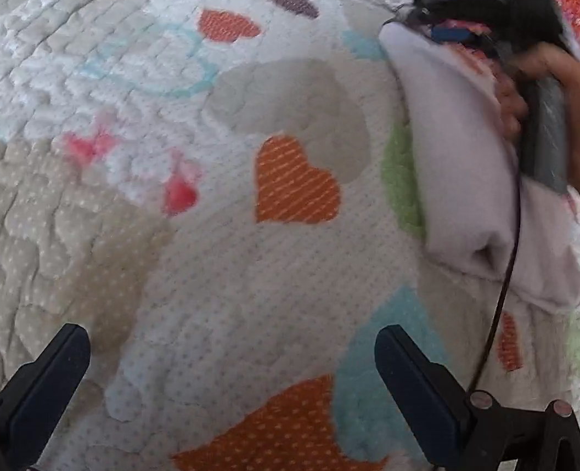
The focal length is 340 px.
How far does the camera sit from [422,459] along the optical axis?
13.8 centimetres

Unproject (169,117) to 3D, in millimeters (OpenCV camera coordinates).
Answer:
(-66, -67, 172)

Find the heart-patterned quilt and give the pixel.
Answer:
(128,168)

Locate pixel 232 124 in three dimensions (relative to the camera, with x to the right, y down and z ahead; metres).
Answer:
(-0.032, -0.065, 0.187)

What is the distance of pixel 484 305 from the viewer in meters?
0.20

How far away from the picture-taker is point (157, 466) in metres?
0.10

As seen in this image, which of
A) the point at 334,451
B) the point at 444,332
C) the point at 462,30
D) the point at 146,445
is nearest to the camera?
the point at 146,445

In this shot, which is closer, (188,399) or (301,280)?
(188,399)

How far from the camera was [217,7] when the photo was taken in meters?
0.26

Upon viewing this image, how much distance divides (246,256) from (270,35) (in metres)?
0.21

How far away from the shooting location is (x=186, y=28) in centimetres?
22.3

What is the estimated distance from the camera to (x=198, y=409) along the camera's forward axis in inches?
4.51

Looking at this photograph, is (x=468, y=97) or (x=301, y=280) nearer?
(x=301, y=280)

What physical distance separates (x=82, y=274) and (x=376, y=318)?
13.6 centimetres

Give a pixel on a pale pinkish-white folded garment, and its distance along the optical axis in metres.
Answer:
(452,168), 0.188 metres

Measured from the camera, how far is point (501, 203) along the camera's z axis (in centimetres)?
18.7

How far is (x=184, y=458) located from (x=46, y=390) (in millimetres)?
64

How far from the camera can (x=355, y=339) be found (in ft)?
0.50

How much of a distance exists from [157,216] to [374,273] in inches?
4.42
